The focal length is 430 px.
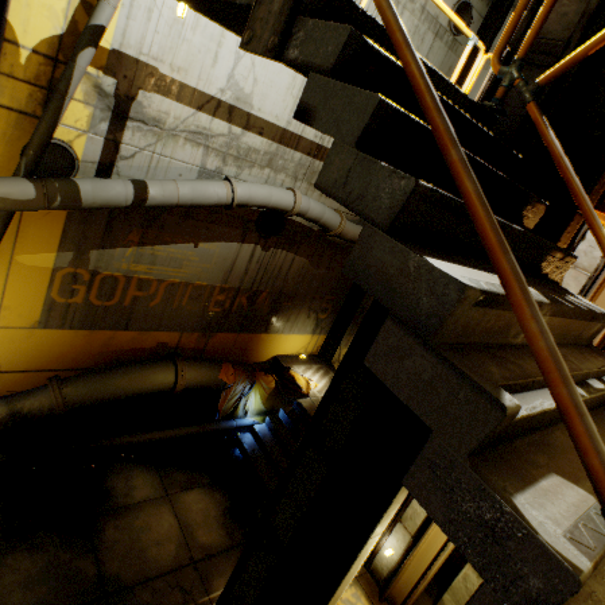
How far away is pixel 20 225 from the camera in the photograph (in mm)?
7852

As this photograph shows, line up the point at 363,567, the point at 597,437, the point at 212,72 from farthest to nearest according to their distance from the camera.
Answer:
the point at 363,567
the point at 212,72
the point at 597,437

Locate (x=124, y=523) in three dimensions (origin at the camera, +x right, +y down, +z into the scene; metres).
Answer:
(-3.21, 4.01, 8.39)

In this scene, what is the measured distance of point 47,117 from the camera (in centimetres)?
679

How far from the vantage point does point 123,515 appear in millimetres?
8513

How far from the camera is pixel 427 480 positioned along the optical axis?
1472 mm

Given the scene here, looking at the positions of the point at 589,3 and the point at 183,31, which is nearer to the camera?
the point at 589,3

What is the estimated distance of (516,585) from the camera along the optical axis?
4.05ft

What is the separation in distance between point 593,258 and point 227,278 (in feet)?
25.5

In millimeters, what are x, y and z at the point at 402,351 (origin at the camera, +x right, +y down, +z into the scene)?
(374, 175, 1583)

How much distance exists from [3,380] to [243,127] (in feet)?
23.2

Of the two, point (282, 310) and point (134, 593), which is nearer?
point (134, 593)

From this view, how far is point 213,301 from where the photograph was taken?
36.1 ft

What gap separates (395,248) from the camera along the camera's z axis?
164 centimetres

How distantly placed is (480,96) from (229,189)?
5.36 metres

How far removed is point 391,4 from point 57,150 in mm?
7208

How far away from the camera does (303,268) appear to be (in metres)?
12.1

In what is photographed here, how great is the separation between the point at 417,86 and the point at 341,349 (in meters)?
12.5

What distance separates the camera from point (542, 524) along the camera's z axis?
4.09ft

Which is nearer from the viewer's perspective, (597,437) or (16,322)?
(597,437)

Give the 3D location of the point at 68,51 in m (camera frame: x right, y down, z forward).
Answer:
(-3.62, -3.92, 6.82)

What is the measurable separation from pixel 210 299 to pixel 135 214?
2.93 meters

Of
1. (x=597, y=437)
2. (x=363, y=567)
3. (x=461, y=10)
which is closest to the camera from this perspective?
(x=597, y=437)
